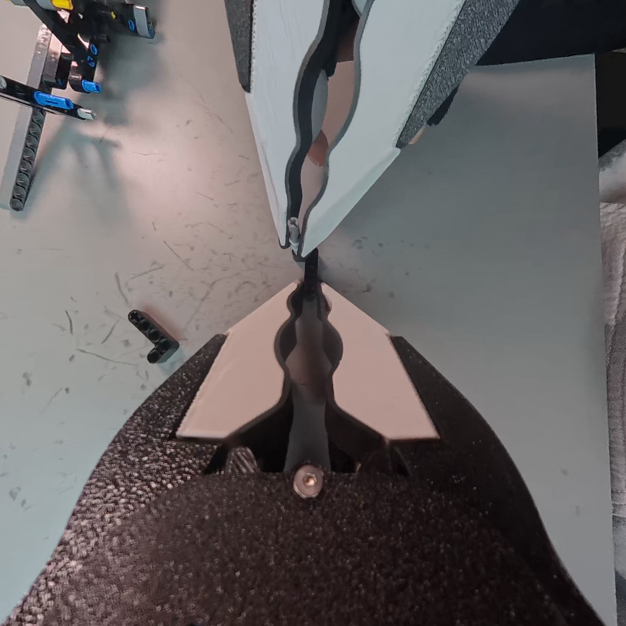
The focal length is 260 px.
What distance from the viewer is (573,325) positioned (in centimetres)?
15.1

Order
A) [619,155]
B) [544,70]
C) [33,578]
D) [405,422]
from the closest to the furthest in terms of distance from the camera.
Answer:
[405,422] < [33,578] < [544,70] < [619,155]

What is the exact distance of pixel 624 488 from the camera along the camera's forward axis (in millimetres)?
132

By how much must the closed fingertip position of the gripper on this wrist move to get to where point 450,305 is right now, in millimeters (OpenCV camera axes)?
(80, 10, 1)

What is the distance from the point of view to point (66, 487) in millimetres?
134

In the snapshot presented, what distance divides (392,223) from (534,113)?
130mm

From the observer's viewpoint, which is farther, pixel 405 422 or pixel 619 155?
pixel 619 155

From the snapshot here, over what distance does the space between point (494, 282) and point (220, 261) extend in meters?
0.164

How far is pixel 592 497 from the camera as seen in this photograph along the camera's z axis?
0.134m

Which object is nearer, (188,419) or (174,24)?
(188,419)

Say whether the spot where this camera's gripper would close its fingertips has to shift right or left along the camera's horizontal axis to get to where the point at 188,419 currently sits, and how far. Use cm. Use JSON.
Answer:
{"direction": "left", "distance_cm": 3.2}

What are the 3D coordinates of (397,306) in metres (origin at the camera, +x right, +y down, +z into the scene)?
(0.050, -0.004, 0.154)

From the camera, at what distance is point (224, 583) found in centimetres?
4.0

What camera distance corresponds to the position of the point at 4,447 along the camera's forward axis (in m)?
0.137

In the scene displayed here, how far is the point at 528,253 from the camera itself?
160 mm

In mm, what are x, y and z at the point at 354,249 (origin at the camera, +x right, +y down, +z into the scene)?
(26, -39, 160)

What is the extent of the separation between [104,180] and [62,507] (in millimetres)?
186

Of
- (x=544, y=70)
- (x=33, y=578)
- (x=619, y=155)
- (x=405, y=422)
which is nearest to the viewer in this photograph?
(x=405, y=422)

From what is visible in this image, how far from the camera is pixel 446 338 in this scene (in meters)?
0.150

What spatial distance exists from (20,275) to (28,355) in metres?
0.049

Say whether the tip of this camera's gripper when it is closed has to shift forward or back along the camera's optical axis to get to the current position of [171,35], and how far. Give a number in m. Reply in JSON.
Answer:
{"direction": "forward", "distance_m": 0.036}

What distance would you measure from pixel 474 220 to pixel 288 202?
12.0 centimetres

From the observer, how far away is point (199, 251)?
159 mm

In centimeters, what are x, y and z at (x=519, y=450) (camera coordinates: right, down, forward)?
(10.9, 7.3, 13.8)

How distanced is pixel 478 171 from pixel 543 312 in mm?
97

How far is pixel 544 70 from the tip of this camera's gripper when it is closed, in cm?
22.8
